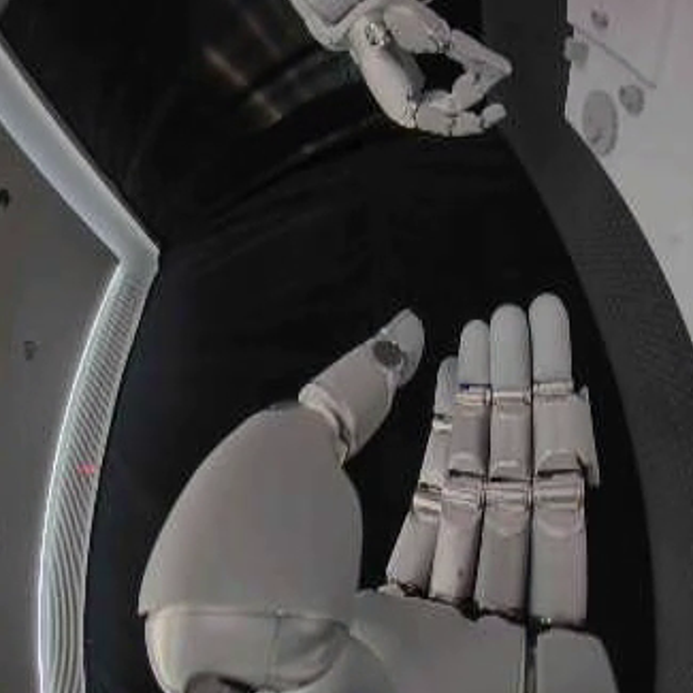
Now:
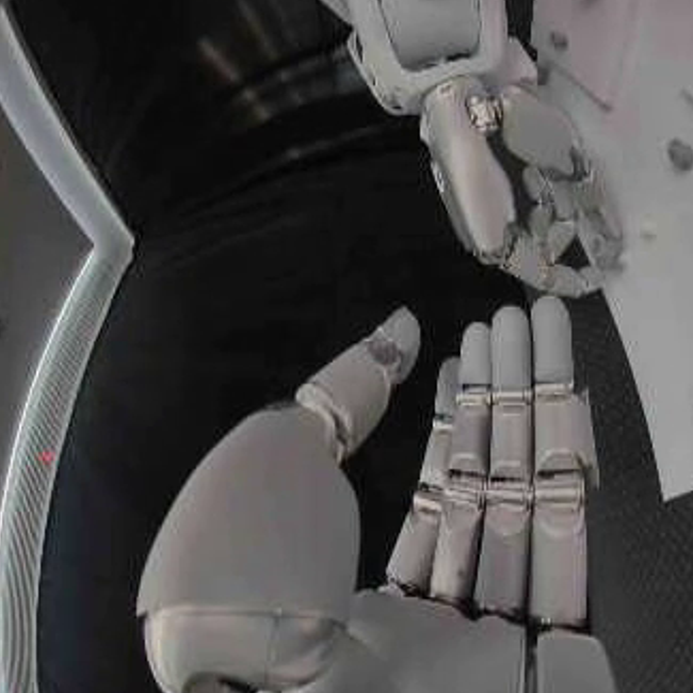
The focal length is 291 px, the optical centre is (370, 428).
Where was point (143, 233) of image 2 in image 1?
[168, 243]
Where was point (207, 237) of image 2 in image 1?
[232, 240]
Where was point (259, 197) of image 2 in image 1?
[280, 195]
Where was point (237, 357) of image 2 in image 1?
[272, 353]
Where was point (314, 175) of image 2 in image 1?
[334, 168]
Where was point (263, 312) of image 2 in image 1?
[295, 307]
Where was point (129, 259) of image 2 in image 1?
[155, 269]
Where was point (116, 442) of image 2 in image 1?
[154, 449]
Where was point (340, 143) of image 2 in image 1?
[357, 133]
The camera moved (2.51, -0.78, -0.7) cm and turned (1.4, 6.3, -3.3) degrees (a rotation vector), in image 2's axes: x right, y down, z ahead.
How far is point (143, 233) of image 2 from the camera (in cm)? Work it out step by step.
In image 1: (168, 243)
Lens distortion: too large to triangulate
Estimated depth ≈ 142.6 cm
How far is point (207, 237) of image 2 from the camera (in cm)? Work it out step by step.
In image 1: (232, 240)
Lens distortion: too large to triangulate
Estimated depth ≈ 121.5 cm
